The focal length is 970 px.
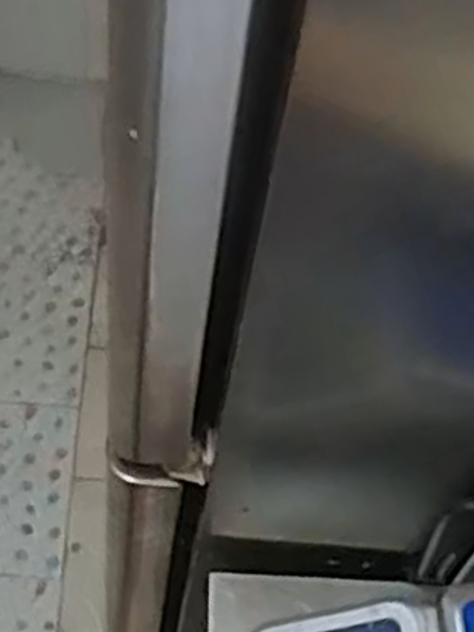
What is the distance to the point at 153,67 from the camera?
0.35 meters

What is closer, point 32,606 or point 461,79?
point 461,79

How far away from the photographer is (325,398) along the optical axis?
577 millimetres

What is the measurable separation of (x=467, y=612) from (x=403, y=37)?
0.31m

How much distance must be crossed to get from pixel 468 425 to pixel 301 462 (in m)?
0.10

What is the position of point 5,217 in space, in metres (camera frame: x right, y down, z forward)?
(-0.402, -0.169, 1.698)

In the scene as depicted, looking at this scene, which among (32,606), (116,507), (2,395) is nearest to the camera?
(116,507)

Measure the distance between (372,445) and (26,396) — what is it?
3.390 feet

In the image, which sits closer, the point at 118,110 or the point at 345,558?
the point at 118,110

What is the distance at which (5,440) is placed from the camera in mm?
1465

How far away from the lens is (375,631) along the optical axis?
0.49 m

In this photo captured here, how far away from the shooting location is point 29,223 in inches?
65.89

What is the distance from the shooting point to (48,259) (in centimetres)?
164.9

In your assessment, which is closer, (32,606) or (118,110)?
(118,110)

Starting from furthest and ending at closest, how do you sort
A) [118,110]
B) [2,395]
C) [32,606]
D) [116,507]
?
[2,395]
[32,606]
[116,507]
[118,110]

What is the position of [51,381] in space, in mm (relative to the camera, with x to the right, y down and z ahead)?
(-297, 105, 1535)

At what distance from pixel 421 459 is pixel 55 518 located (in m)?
0.93

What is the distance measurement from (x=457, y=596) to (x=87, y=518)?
999 mm

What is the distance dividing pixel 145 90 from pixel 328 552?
13.74 inches

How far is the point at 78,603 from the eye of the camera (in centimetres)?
132.6

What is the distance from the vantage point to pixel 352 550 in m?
0.60

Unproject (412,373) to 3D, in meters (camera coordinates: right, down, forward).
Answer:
(0.102, 0.034, 0.570)

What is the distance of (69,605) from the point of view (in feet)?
4.34
